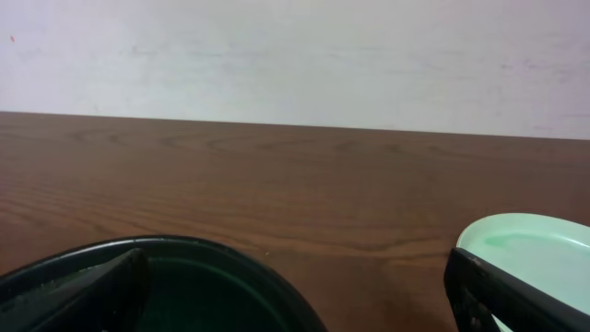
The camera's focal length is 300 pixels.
Query: Is the surface at <137, 41> less than 250mm out from the lens?
Result: nope
Query: Give the 3D distance separating the surface at <83, 36> and the surface at <290, 201>. Report lengths in mm.
Result: 549mm
Query: in the picture how much farther away the surface at <584, 141> is than the surface at <290, 201>
Report lengths in mm.
Result: 135mm
Query: The surface at <529, 279> closer than the surface at <579, 183>?
Result: yep
